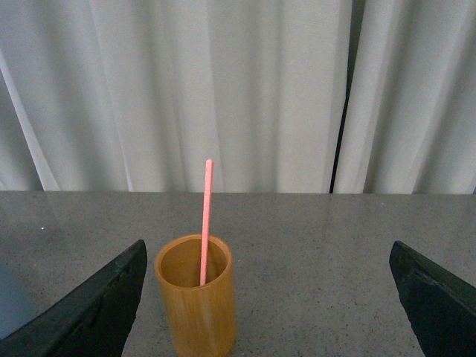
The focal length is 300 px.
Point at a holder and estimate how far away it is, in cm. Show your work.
Location: (197, 305)
Opposite edges: (163, 298), (233, 294)
Apparent span = sqrt((233 - 163)^2 + (298 - 294)^2) = 70 px
Actual span: about 7.1 cm
Depth = focal length * actual span / apparent span = 300 * 7.1 / 70 = 30.4 cm
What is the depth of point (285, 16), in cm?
48.8
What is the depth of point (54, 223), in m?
0.574
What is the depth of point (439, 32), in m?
0.494
